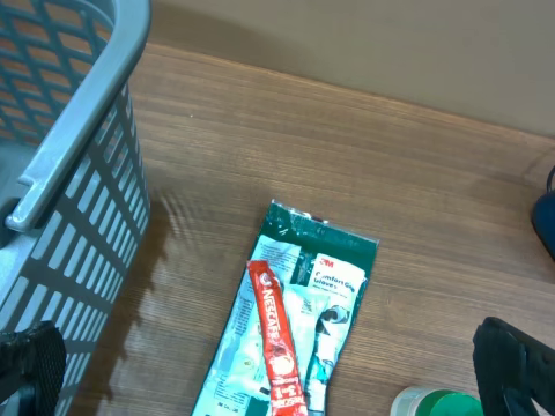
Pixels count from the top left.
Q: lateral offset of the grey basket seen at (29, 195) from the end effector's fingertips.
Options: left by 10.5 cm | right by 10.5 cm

left by 10.5 cm

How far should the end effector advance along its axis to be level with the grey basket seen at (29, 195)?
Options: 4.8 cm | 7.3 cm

7.3 cm

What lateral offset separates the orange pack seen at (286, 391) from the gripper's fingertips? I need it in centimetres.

Right by 0.7 cm.

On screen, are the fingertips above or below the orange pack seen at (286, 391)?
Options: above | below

above

